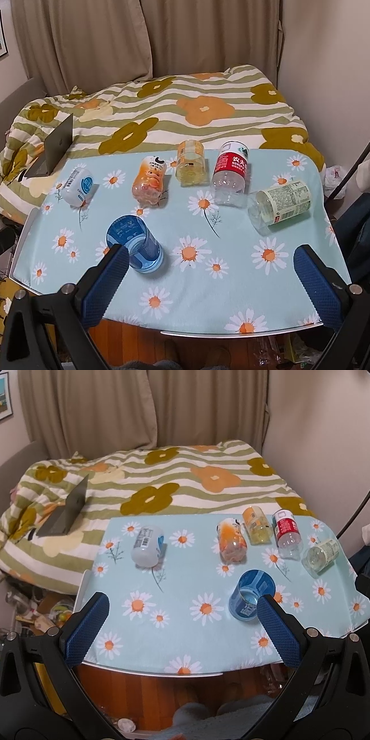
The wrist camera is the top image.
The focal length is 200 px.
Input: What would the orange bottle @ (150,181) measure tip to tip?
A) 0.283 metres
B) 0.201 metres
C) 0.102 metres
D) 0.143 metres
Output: C
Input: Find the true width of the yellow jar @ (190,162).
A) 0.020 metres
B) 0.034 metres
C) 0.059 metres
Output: C
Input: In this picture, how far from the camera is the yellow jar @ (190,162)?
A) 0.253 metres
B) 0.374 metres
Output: B
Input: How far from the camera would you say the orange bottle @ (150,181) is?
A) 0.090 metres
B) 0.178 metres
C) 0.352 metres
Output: C
